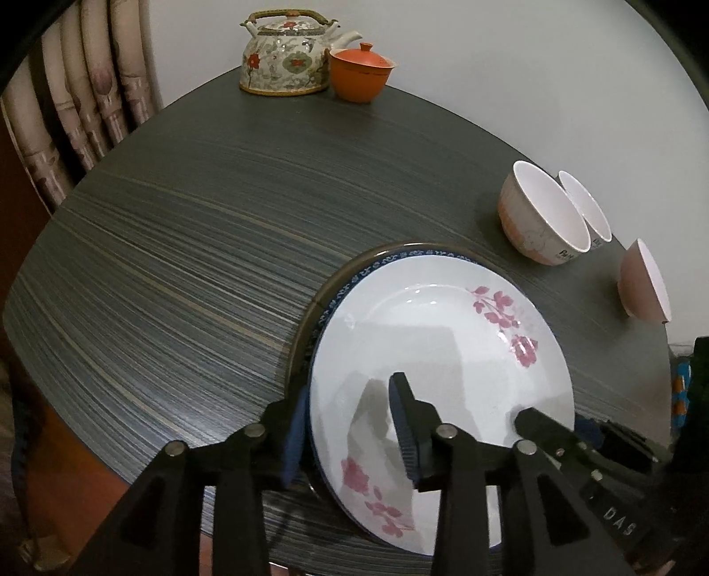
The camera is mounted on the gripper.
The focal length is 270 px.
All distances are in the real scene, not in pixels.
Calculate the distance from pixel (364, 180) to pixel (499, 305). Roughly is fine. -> 16cm
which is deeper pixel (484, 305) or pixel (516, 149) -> pixel (516, 149)
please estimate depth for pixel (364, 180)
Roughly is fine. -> 23cm
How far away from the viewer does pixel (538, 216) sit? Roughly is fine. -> 18cm
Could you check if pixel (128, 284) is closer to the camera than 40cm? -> yes
